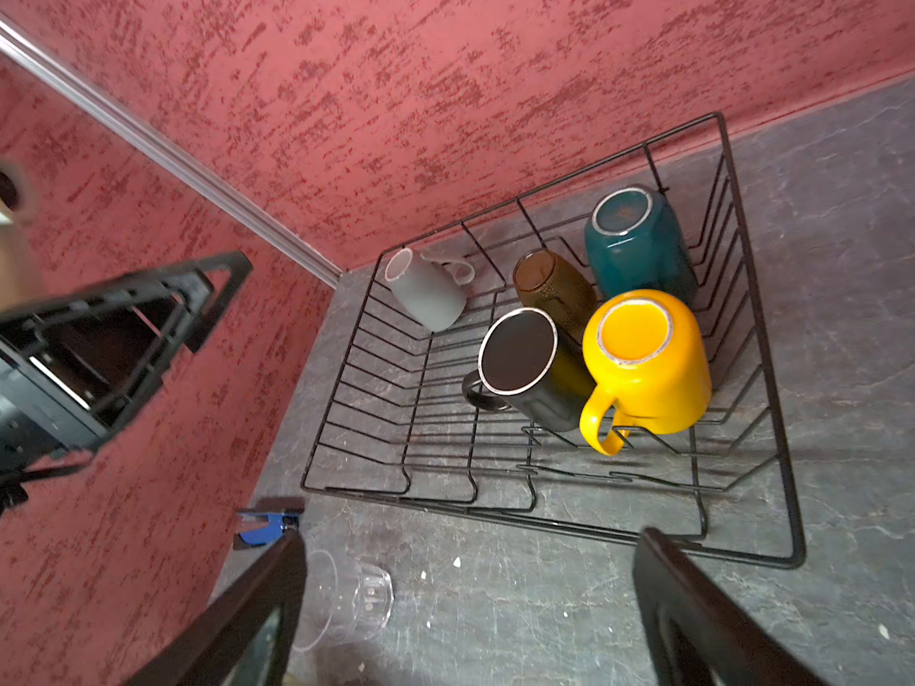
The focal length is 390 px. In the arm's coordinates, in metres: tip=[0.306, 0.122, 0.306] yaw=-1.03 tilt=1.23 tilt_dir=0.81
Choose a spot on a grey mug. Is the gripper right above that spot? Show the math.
Grey mug: pixel (426, 290)
Going straight down, the gripper lands at: (702, 620)
Offset right in the image: about -0.197 m
Offset up in the image: about 0.348 m
Image right, in the arm's axes = (cos(yaw), sin(yaw)) = (cos(-1.03), sin(-1.03)) = (0.515, -0.857)
Image up, in the arm's axes = (-sin(yaw), cos(yaw)) = (0.857, 0.515)
Move = offset right * image right + offset up * image up = -0.197 * (0.515, -0.857) + 0.348 * (0.857, 0.515) = (0.197, 0.348) m
Goal = tip + move = (0.306, 0.122) + (0.197, 0.348) = (0.503, 0.470) m
Length of the move = sqrt(0.197^2 + 0.348^2) = 0.400 m
Lined up (within 0.02 m)? 0.400 >= 0.02, so no
